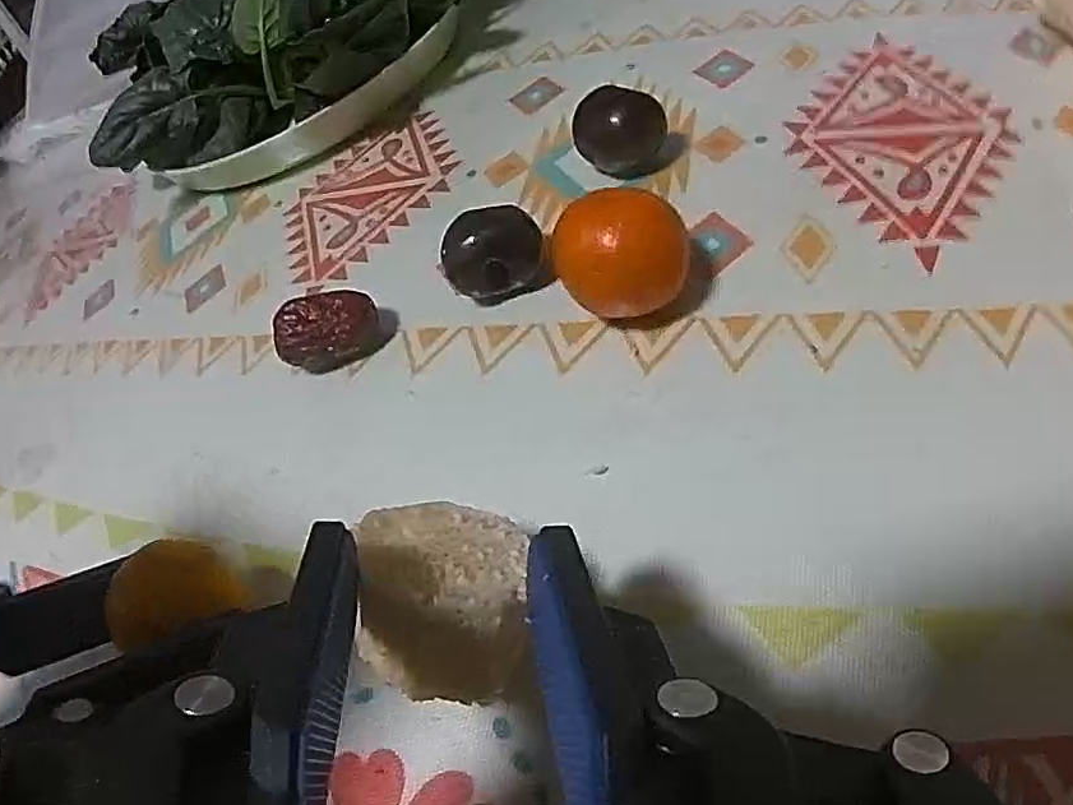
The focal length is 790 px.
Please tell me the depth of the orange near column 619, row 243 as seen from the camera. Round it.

About 17 cm.

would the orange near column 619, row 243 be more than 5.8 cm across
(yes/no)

No.

